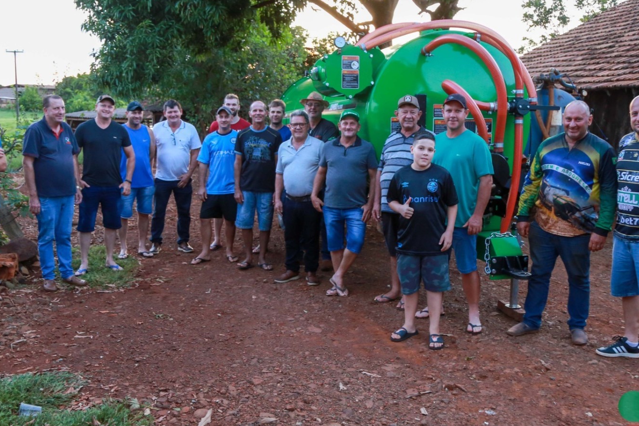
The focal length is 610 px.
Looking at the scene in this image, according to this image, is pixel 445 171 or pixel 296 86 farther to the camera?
pixel 296 86

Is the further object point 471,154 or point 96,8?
point 96,8

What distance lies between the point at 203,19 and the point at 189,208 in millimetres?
4627

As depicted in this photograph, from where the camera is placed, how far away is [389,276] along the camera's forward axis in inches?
266

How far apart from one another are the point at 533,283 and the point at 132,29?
9741mm

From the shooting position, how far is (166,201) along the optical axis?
25.3 ft

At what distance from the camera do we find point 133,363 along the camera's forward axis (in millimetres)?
4470

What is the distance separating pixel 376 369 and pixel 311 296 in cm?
177

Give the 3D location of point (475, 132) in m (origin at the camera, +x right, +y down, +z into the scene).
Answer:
(1.45, -0.75, 5.79)

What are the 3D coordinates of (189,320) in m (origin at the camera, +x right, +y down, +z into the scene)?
(-1.16, 0.95, 5.41)

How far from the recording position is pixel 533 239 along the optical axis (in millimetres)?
4942

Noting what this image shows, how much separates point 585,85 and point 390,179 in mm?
8056

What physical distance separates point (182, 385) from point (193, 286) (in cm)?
233

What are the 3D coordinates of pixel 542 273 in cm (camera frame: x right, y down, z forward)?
(176, 48, 494)

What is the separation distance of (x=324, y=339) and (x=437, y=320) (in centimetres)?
92

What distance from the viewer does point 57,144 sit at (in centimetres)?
587

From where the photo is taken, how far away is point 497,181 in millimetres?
5574

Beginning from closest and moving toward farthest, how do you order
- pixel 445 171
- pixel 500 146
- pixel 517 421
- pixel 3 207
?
pixel 517 421 < pixel 445 171 < pixel 500 146 < pixel 3 207

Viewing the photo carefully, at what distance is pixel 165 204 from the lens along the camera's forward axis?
7.86 metres

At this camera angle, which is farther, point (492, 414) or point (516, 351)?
point (516, 351)

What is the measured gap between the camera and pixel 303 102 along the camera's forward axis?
6.62 meters

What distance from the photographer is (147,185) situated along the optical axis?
24.2 feet

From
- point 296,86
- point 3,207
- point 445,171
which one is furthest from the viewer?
point 296,86
